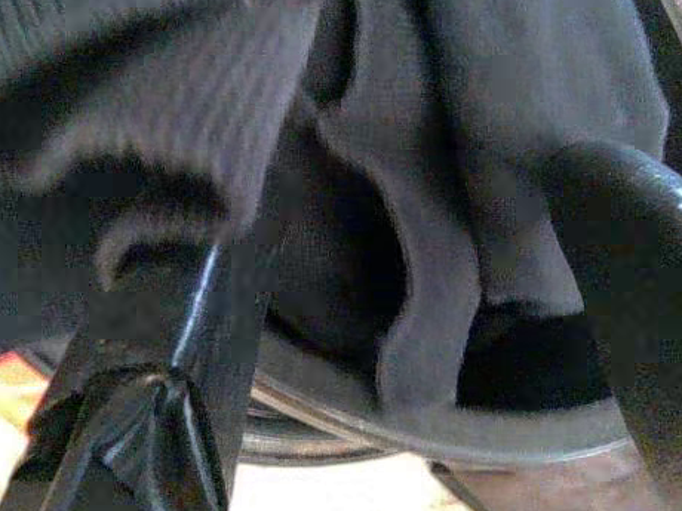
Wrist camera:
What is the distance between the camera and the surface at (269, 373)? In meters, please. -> 0.117 meters, roughly.
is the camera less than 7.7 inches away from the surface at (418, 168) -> Yep
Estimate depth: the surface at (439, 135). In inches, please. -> 5.1 inches or so.
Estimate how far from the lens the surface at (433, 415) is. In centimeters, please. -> It's about 13.1 centimeters away.
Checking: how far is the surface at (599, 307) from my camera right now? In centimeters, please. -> Estimated at 8.9 centimeters.
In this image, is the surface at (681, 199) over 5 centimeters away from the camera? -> Yep
